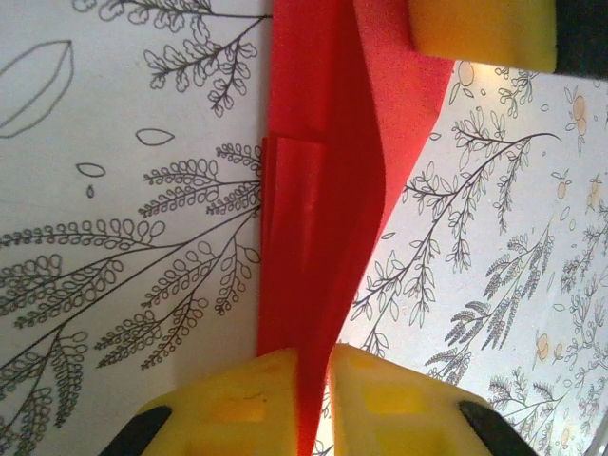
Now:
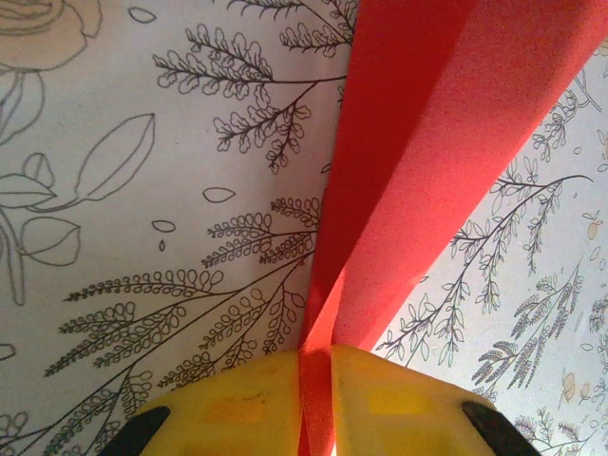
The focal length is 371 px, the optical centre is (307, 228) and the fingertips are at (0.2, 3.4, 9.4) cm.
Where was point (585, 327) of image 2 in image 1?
[557, 287]
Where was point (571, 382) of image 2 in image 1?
[544, 342]
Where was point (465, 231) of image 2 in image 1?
[431, 186]
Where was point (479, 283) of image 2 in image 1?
[449, 241]
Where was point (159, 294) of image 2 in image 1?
[89, 247]
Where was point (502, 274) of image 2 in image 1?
[472, 232]
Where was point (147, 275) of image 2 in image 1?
[74, 225]
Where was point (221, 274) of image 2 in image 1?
[163, 225]
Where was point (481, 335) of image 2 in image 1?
[452, 295]
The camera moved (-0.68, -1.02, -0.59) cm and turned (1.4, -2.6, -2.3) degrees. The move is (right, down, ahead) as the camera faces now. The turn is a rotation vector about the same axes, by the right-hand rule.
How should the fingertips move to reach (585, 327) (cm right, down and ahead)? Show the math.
Match in image 1: (557, 287)
Lens distortion: small
With the camera's turn undone = (557, 287) rotated by (-1.4, 2.6, 2.3) degrees = (581, 309)
Shift in y = 309 - 327 = -18 px
Pixels from centre = 309 - 228 = 81 px
Depth = (focal length * move down - pixels from centre * move ahead) / shift = (371 * (-1.02) - 81 * (-0.59)) / (-18) = (-378.42 - (-47.79)) / (-18) = -330.63 / (-18) = 18.4 cm
Right of the camera: about 14.0 cm
Down from the camera: about 4.9 cm
Offset = (right, down, depth) - fingertips = (14.0, 4.9, 18.4) - (0.2, 3.4, 9.4) = (13.8, 1.5, 9.0) cm
Between the fingers? no
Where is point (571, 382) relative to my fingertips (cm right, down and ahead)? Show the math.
Match in image 1: (544, 342)
Lens distortion: small
With the camera's turn undone = (544, 342) rotated by (-1.4, 2.6, 2.3) degrees = (565, 366)
Shift in y = 366 - 382 = -16 px
Pixels from centre = 366 - 228 = 138 px
Depth = (focal length * move down - pixels from centre * move ahead) / shift = (371 * (-1.02) - 138 * (-0.59)) / (-16) = (-378.42 - (-81.42)) / (-16) = -297 / (-16) = 18.6 cm
Right of the camera: about 13.4 cm
Down from the camera: about 7.8 cm
Offset = (right, down, depth) - fingertips = (13.4, 7.8, 18.6) - (0.2, 3.4, 9.4) = (13.2, 4.4, 9.2) cm
Between the fingers? no
